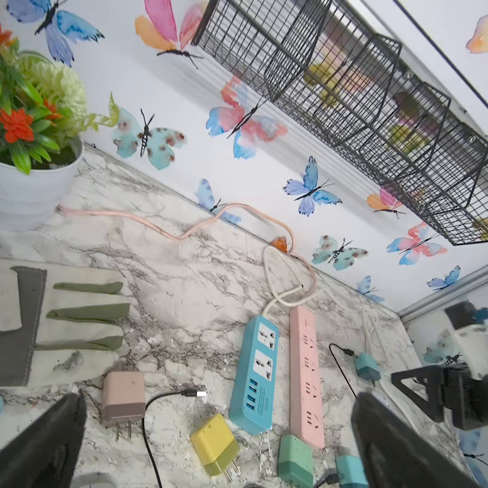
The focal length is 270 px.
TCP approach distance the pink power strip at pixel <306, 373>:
9.9 inches
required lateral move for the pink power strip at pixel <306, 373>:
right
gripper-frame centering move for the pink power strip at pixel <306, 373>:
right 6.0 inches, down 11.3 inches
